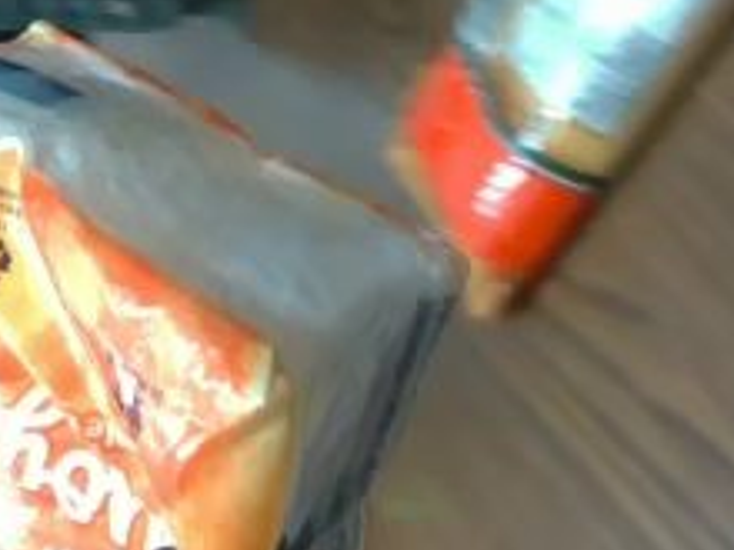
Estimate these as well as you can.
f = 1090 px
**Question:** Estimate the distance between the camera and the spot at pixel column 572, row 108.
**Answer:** 12.7 inches

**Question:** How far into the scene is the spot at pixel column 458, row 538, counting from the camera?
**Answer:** 15.8 inches

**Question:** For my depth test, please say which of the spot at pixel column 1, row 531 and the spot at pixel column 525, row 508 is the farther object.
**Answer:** the spot at pixel column 525, row 508

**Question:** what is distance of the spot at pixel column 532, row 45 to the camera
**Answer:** 12.9 inches

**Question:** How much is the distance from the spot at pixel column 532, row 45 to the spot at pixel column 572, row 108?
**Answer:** 0.9 inches

